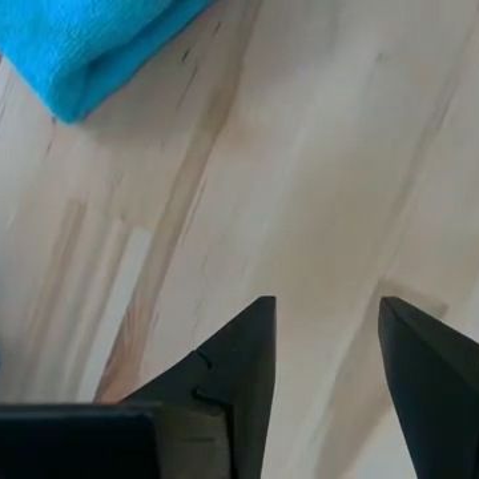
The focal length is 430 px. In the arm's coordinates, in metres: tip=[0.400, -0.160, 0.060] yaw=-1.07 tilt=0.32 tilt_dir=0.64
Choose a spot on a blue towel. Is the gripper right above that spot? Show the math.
Blue towel: at (77, 44)
Going straight down, the gripper lands at: (328, 283)
Gap right in the picture ≈ -0.089 m
Gap up in the picture ≈ 0.087 m
Picture right, in the arm's axes = (cos(yaw), sin(yaw)) = (cos(-1.07), sin(-1.07)) = (0.480, -0.877)
Picture up, in the arm's axes = (-sin(yaw), cos(yaw)) = (0.877, 0.480)
Move = gap right × picture right + gap up × picture up = -0.089 × (0.480, -0.877) + 0.087 × (0.877, 0.480) = (0.034, 0.120) m
New position = tip + move = (0.400, -0.160) + (0.034, 0.120) = (0.434, -0.040) m
Length of the move = √(0.034² + 0.120²) = 0.125 m
Lined up (within 0.02 m)? 0.125 ≥ 0.02, so no
